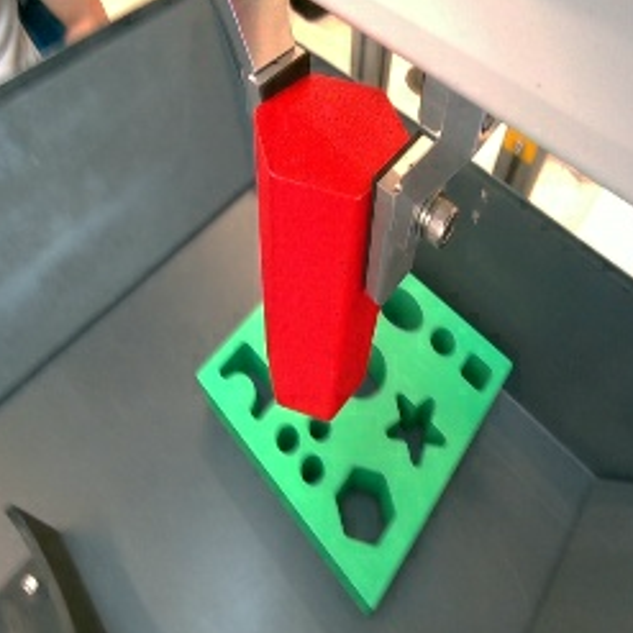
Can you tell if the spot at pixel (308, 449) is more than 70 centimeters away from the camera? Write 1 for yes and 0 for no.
0
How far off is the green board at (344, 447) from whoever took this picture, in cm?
~37.9 centimeters
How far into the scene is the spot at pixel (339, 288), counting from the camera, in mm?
~128 millimeters
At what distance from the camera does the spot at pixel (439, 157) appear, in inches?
~4.1 inches
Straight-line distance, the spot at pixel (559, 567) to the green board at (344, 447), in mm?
~217 millimeters
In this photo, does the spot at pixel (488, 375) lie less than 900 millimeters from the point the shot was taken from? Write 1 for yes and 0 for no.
1
